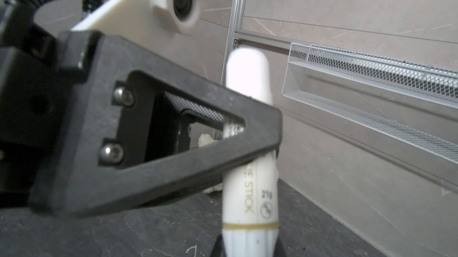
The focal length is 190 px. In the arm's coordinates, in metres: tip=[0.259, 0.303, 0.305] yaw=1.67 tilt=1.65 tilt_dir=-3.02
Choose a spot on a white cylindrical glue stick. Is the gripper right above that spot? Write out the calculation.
White cylindrical glue stick: pixel (250, 182)
Going straight down, the gripper lands at: (248, 244)
Gap right in the image ≈ -0.007 m
Gap up in the image ≈ -0.003 m
Image right, in the arm's axes = (cos(yaw), sin(yaw)) = (cos(1.67), sin(1.67)) = (-0.099, 0.995)
Image up, in the arm's axes = (-sin(yaw), cos(yaw)) = (-0.995, -0.099)
Move = gap right × image right + gap up × image up = -0.007 × (-0.099, 0.995) + (-0.003) × (-0.995, -0.099) = (0.004, -0.007) m
Goal = tip + move = (0.259, 0.303) + (0.004, -0.007) = (0.263, 0.296) m
Distance to move = √(0.004² + (-0.007)²) = 0.008 m
Lined up (within 0.02 m)? 0.008 < 0.02, so yes
